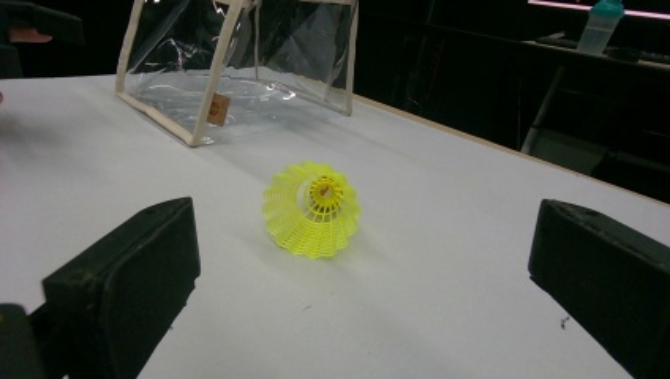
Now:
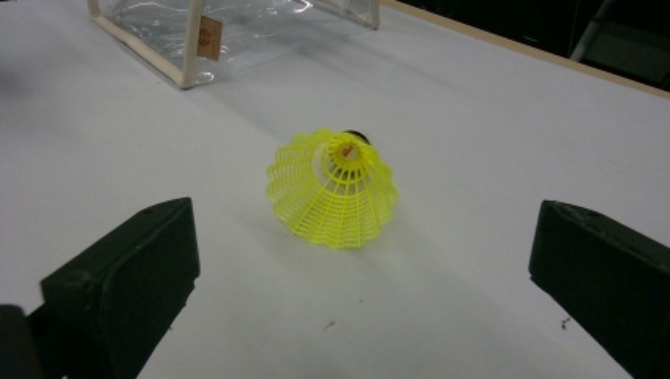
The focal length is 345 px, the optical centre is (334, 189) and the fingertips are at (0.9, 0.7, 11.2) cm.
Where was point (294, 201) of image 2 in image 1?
[282, 222]
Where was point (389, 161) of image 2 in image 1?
[357, 199]
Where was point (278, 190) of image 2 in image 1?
[271, 210]
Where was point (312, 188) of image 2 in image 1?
[295, 215]
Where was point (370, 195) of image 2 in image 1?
[341, 220]
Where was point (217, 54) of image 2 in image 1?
[222, 122]
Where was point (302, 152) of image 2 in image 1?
[290, 184]
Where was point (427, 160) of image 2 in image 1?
[387, 204]
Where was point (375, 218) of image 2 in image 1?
[345, 236]
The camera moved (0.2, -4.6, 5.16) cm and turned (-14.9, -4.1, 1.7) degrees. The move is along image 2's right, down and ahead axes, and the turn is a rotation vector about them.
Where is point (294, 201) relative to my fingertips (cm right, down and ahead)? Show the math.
Same point in image 1: (282, 222)
Lens distortion: small
Corrected for the turn = (282, 222) rotated by (14.9, 4.1, -1.7) degrees = (306, 133)
Shift in y = 133 - 201 = -68 px
Pixels from centre = 133 - 189 = -56 px
Depth = (focal length × move down - pixels from centre × move ahead) / shift = (345 × (-4.6) - (-56) × 5.16) / (-68) = (-1587 - (-288.96)) / (-68) = -1298.04 / (-68) = 19.1 cm
Right of the camera = (x - centre x) × depth / focal length = (294 - 334) × 19.1 / 345 = -2.2 cm
Down from the camera = (y - centre y) × depth / focal length = (201 - 189) × 19.1 / 345 = 0.7 cm
Offset = (right, down, depth) - fingertips = (-2.2, 0.7, 19.1) - (0.9, 0.7, 11.2) = (-3.1, 0.0, 7.9) cm
Between the fingers? no
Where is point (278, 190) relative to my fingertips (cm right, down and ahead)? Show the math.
Same point in image 1: (271, 210)
Lens distortion: small
Corrected for the turn = (271, 210) rotated by (14.9, 4.1, -1.7) degrees = (295, 121)
Shift in y = 121 - 190 = -69 px
Pixels from centre = 121 - 189 = -68 px
Depth = (focal length × move down - pixels from centre × move ahead) / shift = (345 × (-4.6) - (-68) × 5.16) / (-69) = (-1587 - (-350.88)) / (-69) = -1236.12 / (-69) = 17.9 cm
Right of the camera = (x - centre x) × depth / focal length = (278 - 334) × 17.9 / 345 = -2.9 cm
Down from the camera = (y - centre y) × depth / focal length = (190 - 189) × 17.9 / 345 = 0.1 cm
Offset = (right, down, depth) - fingertips = (-2.9, 0.1, 17.9) - (0.9, 0.7, 11.2) = (-3.8, -0.6, 6.7) cm
Between the fingers? no
